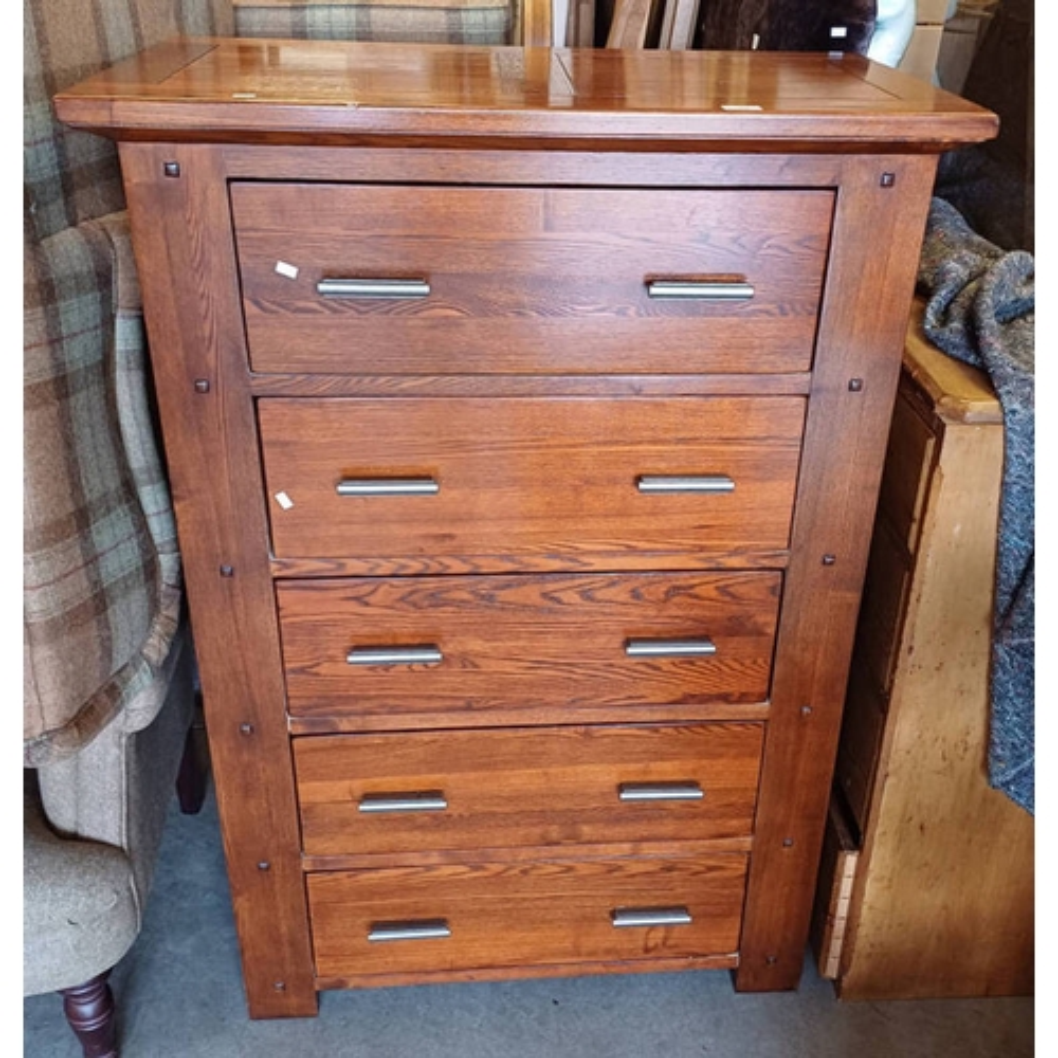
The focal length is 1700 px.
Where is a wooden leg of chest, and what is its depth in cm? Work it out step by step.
Location: (223, 557)
Edges: (172, 151), (286, 1014)
Size in the image = sqrt((286 - 172)^2 + (1014 - 151)^2) = 870 px
Actual size ≈ 103.5 cm
Depth = focal length * actual size / size in the image = 1700 * 103.5 / 870 = 202.2 cm
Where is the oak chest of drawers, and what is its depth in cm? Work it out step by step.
Location: (523, 481)
Edges: (523, 49), (523, 972)
Size in the image = 972 - 49 = 923 px
Actual size ≈ 109.4 cm
Depth = focal length * actual size / size in the image = 1700 * 109.4 / 923 = 201.5 cm
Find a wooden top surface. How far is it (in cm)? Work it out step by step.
Location: (519, 96)
Edges: (68, 89), (995, 121)
Size in the image = sqrt((995 - 68)^2 + (121 - 89)^2) = 928 px
Actual size ≈ 101.2 cm
Depth = focal length * actual size / size in the image = 1700 * 101.2 / 928 = 185.4 cm
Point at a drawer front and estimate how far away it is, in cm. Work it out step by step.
Location: (527, 278)
Edges: (244, 278), (819, 282)
Size in the image = sqrt((819 - 244)^2 + (282 - 278)^2) = 575 px
Actual size ≈ 64.6 cm
Depth = focal length * actual size / size in the image = 1700 * 64.6 / 575 = 191.0 cm
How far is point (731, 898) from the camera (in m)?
2.33
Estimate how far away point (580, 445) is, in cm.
199.8
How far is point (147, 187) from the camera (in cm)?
183.1
